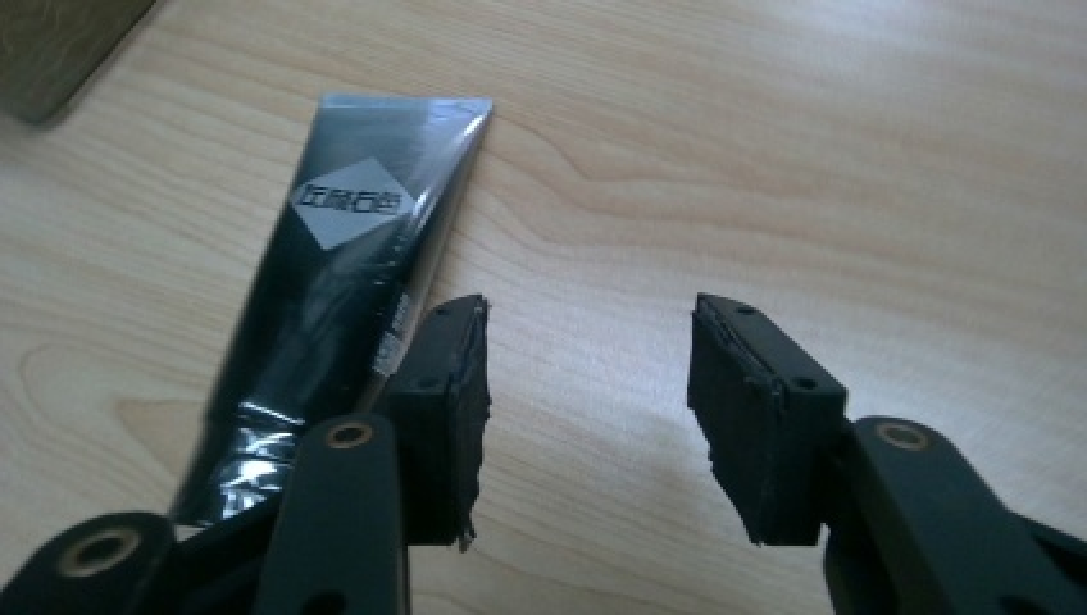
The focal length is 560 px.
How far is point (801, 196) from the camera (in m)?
0.166
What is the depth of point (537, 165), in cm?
18.1
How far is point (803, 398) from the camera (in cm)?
7.0
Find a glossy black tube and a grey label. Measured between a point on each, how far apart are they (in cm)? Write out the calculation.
Glossy black tube: at (344, 275), depth ≈ 14.6 cm
Grey label: at (357, 198), depth ≈ 16.0 cm
Offset in the image plane ≈ 2.3 cm
Depth offset = 16.0 − 14.6 = 1.4 cm
Total distance = √(offset in the image plane² + depth offset²) = √(2.3² + 1.4²) = 2.7 cm
